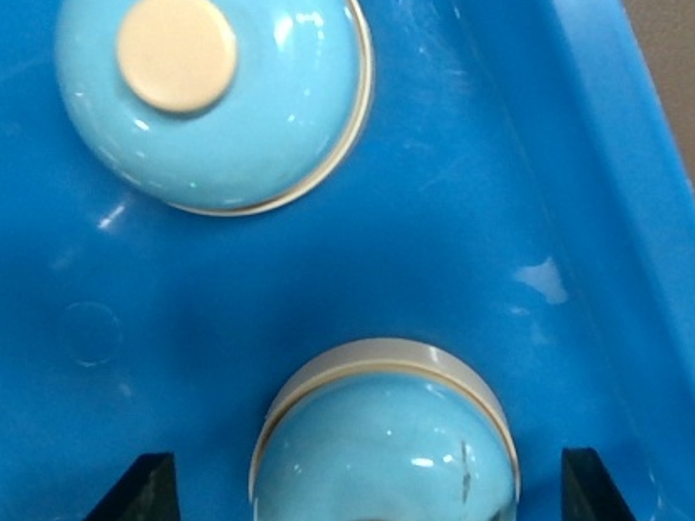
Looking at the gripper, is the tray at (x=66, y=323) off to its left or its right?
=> Left.
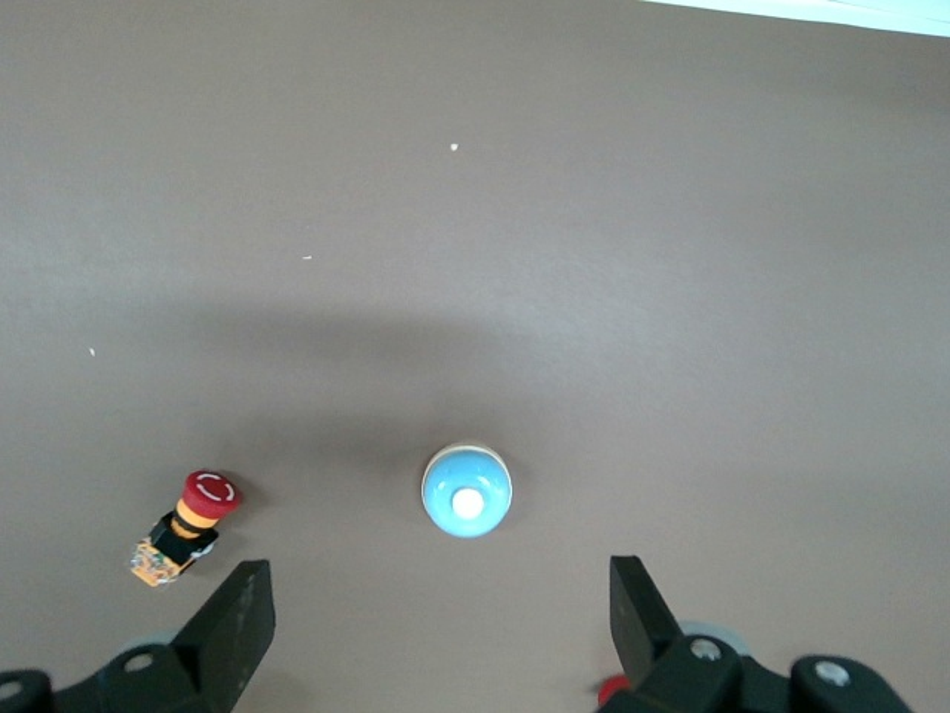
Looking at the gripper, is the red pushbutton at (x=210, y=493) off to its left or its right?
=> Left.
